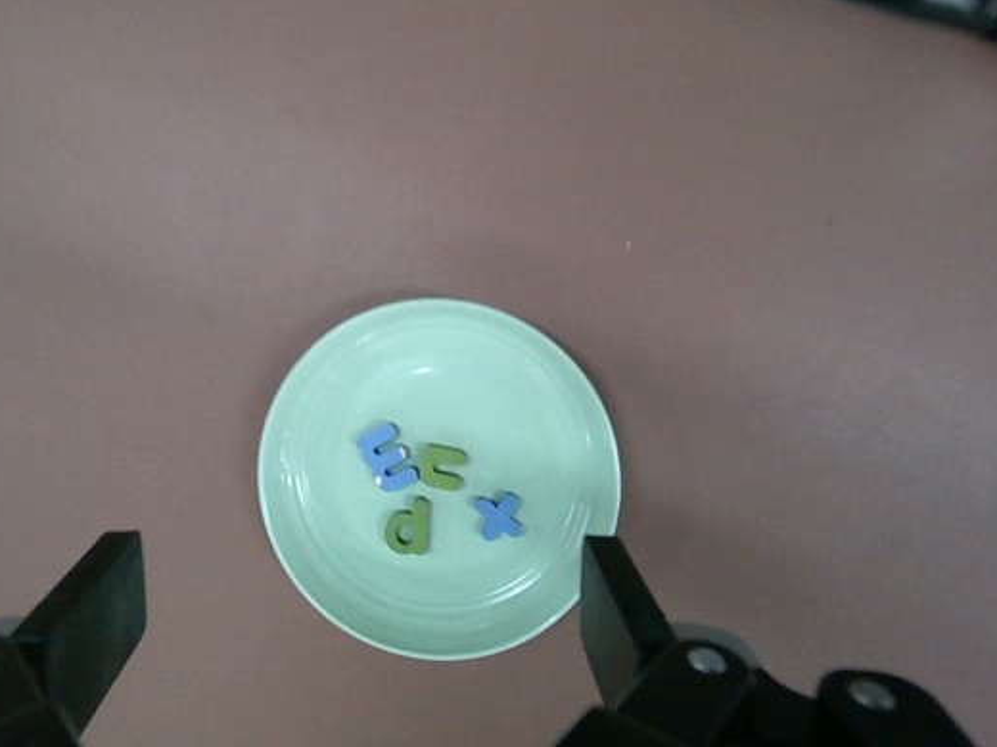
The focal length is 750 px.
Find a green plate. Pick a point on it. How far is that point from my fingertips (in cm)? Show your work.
Where the fingertips would meet: at (362, 576), depth ≈ 16.4 cm
Green plate: at (472, 382), depth ≈ 42.9 cm
Forward = object depth - fingertip depth = 42.9 - 16.4 = 26.5 cm
Right of the fingertips ≈ 4.7 cm
Down from the fingertips ≈ -1.2 cm
Total distance = √(forward² + right² + down²) = √(26.5² + 4.7² + (-1.2)²) = 26.9 cm
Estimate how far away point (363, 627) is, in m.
0.417
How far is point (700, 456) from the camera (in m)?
0.419
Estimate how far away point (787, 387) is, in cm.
41.4
